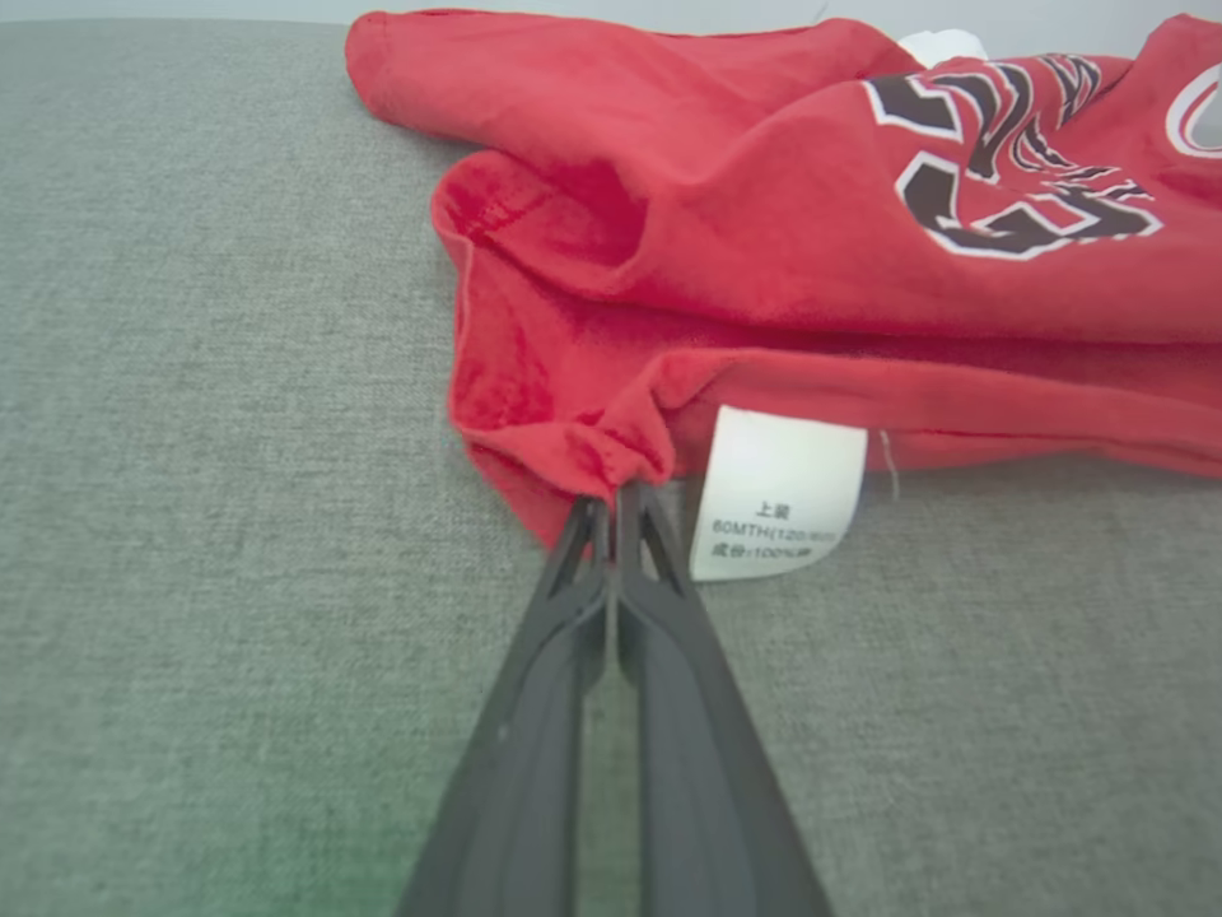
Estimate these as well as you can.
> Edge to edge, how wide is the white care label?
29mm.
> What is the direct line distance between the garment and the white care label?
54mm.
